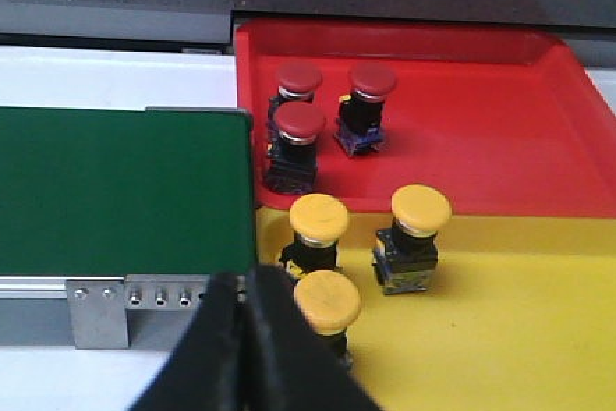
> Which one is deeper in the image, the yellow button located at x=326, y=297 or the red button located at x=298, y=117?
red button
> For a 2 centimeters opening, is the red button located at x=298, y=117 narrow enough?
No
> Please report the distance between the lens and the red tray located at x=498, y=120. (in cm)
62.4
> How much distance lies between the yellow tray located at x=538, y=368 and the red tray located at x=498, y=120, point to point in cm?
25.0
